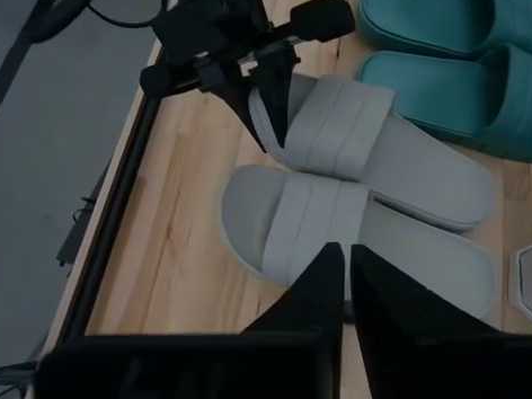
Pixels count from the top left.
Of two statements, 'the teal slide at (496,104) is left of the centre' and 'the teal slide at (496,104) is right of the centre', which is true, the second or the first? The second.
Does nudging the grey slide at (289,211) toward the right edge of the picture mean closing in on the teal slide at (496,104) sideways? Yes.
